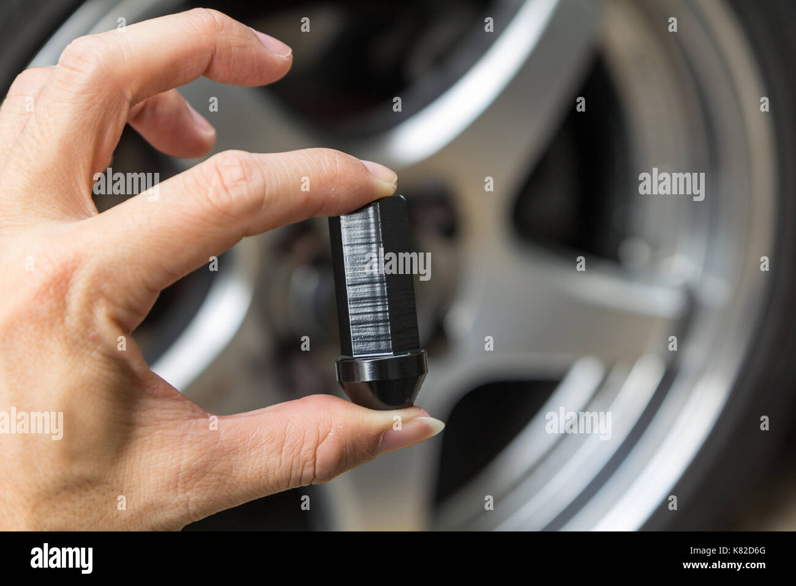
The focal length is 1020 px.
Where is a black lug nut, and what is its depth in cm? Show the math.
Pixel: (376, 307)
Endpoints: (367, 205), (384, 407)
Apparent size = √((384 − 367)² + (407 − 205)²) = 203 px
Real size ≈ 4.8 cm
Depth = focal length × real size / apparent size = 1020 × 4.8 / 203 = 24.1 cm
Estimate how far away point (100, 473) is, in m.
0.23
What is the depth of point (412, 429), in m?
0.25
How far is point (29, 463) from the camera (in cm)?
23.1
